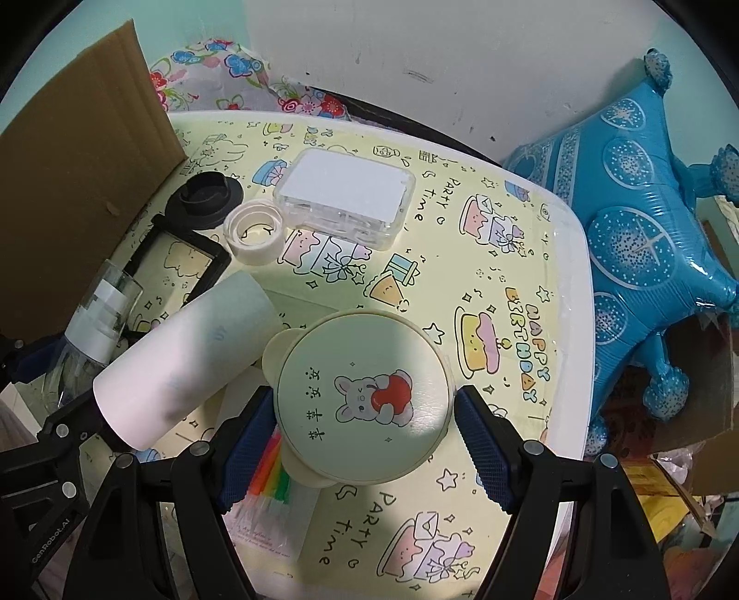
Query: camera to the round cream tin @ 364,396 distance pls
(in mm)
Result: 111 mm
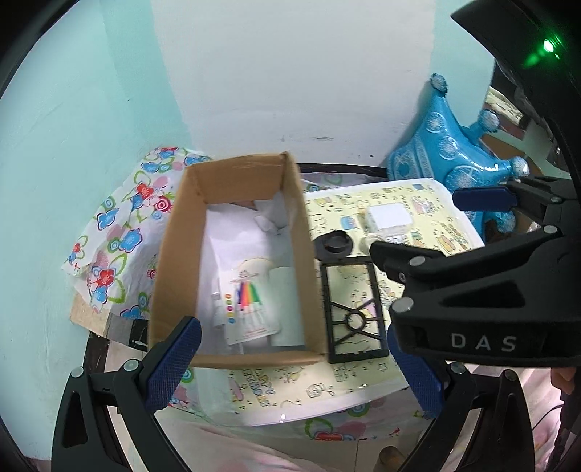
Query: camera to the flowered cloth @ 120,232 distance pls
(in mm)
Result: 472 mm
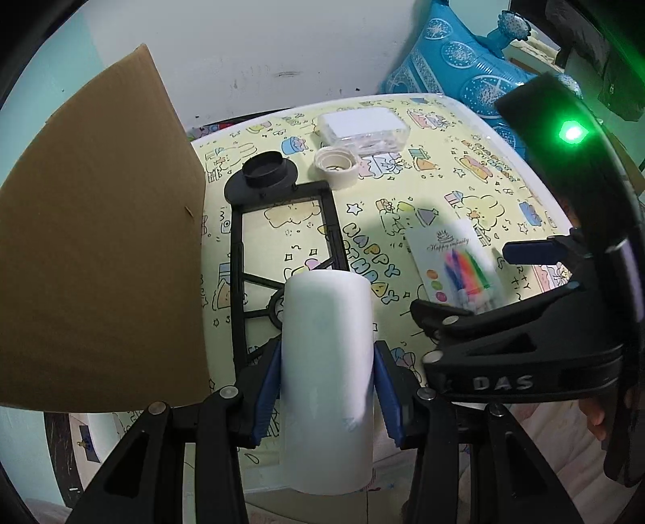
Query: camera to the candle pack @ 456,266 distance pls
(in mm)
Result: 187 mm
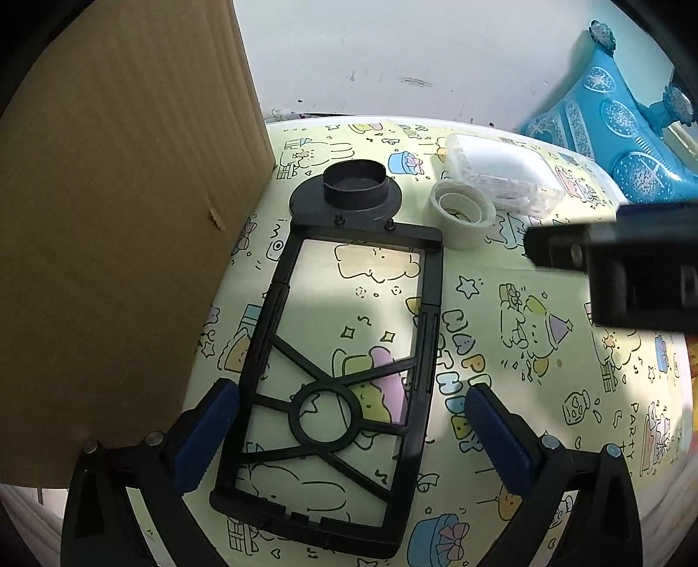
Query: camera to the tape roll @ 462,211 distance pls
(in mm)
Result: 161 mm
